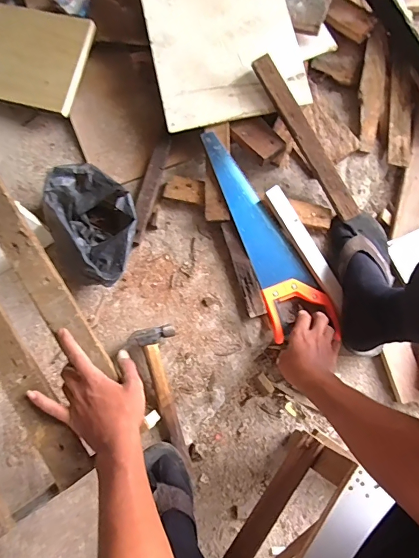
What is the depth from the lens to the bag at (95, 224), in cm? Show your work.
Opposite edges: (89, 164), (89, 284)
Physical size across the view ≈ 21.3 cm
Apparent size = 284 - 164 = 120 px
Focal length ≈ 400 px
Distance from the camera = focal length × physical size / apparent size = 400 × 21.3 / 120 = 71.0 cm
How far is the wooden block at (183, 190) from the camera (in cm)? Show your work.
Opposite edges: (164, 186), (204, 194)
Physical size across the view ≈ 7.7 cm
Apparent size = √((204 - 164)² + (194 - 186)²) = 41 px
Distance from the camera = focal length × physical size / apparent size = 400 × 7.7 / 41 = 75.1 cm
